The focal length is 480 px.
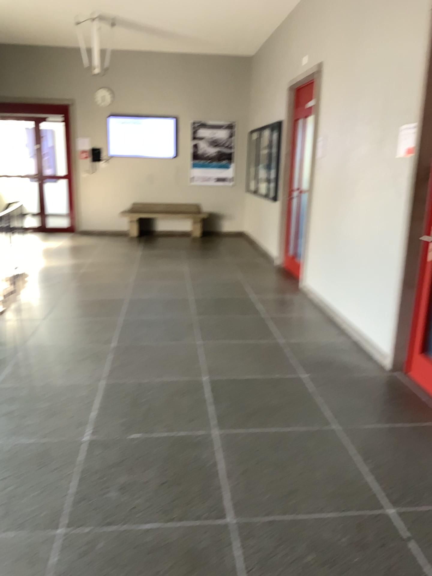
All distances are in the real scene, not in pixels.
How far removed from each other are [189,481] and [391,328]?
1904 mm

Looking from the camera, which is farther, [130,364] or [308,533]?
[130,364]

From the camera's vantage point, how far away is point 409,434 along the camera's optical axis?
269 cm

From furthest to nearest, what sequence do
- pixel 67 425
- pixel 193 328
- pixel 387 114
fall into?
pixel 193 328, pixel 387 114, pixel 67 425

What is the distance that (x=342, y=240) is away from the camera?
4406mm

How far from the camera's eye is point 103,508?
206 centimetres

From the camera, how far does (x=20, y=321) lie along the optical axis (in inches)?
172

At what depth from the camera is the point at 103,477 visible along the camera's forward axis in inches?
89.1

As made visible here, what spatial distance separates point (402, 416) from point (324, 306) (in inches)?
82.2

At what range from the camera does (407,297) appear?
125 inches

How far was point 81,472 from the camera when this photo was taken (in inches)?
90.3

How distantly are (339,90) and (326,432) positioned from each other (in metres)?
3.20

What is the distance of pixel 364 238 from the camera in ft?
12.8

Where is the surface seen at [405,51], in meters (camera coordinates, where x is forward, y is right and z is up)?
(3.26, 1.27, 1.58)

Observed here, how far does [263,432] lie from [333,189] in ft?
9.05

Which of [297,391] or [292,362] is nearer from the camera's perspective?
[297,391]

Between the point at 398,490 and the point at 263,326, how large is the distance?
2.30 meters

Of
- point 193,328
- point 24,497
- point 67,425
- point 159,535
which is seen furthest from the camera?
point 193,328

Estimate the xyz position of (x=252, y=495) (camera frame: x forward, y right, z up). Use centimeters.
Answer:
(216, 16, -94)

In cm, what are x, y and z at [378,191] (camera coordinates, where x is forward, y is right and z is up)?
(365, 122, 72)

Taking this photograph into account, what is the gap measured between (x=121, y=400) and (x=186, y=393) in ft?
1.36

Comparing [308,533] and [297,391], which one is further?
[297,391]

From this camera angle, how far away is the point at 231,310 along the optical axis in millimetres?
4859
